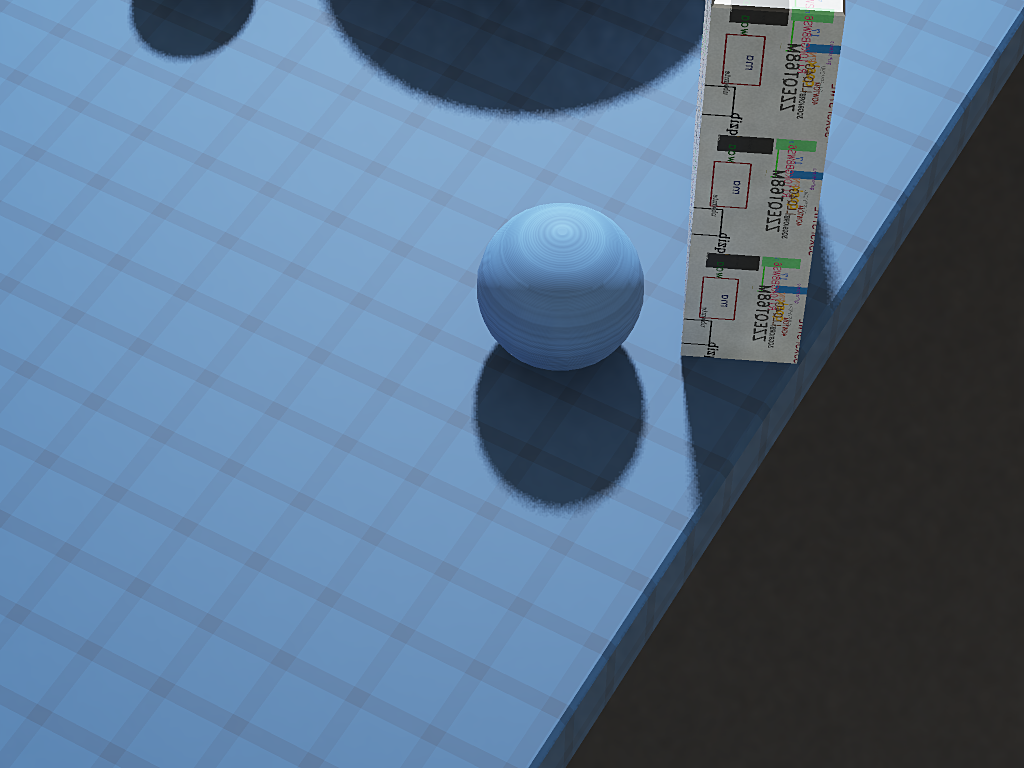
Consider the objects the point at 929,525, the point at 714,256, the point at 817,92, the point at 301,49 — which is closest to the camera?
the point at 817,92

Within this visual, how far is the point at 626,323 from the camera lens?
92.4 centimetres

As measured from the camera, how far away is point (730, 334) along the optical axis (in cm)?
94.2

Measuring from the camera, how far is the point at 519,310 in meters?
0.915

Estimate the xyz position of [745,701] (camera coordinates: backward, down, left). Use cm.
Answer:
(-166.4, 17.8, -13.1)

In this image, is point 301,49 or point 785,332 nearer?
point 785,332

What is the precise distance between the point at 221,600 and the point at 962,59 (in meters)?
0.334

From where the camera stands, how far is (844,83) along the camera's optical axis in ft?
3.373

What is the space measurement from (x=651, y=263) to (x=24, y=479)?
217 millimetres

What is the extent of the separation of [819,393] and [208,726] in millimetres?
975

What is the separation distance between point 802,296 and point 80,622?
24.4 centimetres

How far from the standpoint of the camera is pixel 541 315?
913mm

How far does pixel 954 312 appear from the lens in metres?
1.838

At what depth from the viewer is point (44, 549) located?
905 mm

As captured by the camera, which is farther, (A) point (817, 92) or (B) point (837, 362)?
(B) point (837, 362)

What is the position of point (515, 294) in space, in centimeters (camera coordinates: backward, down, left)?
(-91.4, -2.8, -0.1)

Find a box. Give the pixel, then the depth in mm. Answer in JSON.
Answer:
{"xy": [758, 174], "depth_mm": 882}

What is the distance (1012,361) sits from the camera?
5.954 feet
